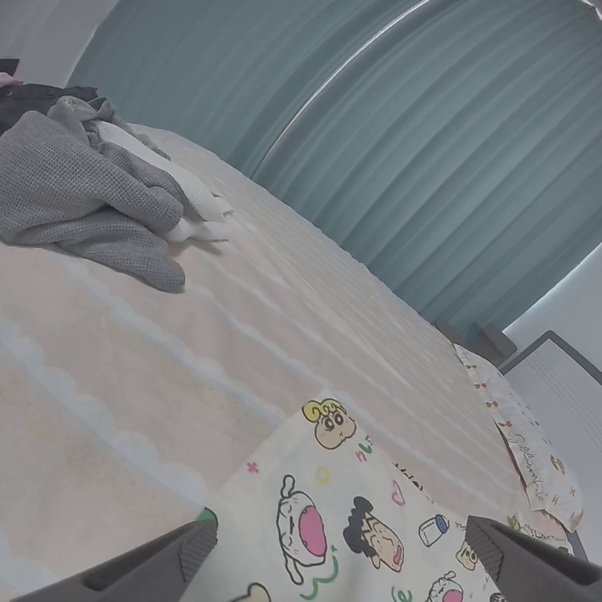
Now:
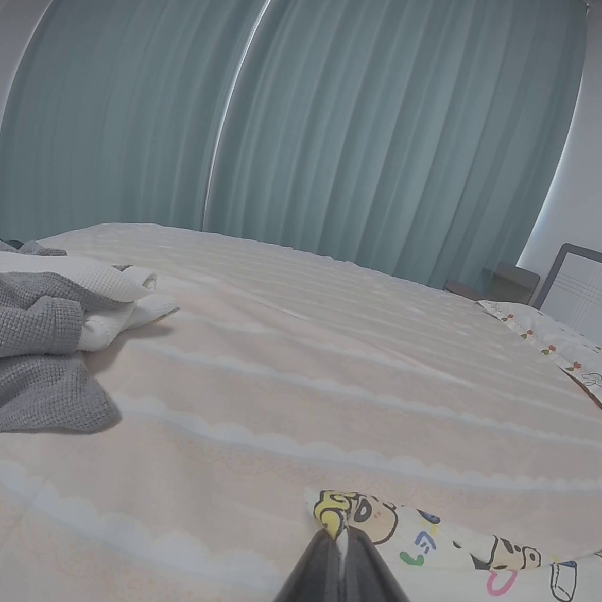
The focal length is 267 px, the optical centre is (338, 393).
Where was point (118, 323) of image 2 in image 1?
[191, 231]
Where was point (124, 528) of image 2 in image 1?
[179, 345]
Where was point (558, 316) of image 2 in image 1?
[515, 385]
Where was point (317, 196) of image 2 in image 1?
[362, 197]
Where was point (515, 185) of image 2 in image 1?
[533, 265]
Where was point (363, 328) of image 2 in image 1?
[351, 317]
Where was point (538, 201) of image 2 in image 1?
[546, 286]
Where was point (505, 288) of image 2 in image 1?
[484, 346]
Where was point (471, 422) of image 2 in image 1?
[399, 404]
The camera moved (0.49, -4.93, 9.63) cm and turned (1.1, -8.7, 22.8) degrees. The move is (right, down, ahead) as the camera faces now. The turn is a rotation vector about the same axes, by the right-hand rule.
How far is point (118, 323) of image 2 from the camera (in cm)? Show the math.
Match in image 1: (191, 231)
Lens distortion: too large to triangulate
Depth by eye ≈ 18.4 cm
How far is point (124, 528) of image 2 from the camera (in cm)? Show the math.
Match in image 1: (179, 345)
Lens distortion: too large to triangulate
Depth by eye ≈ 9.1 cm
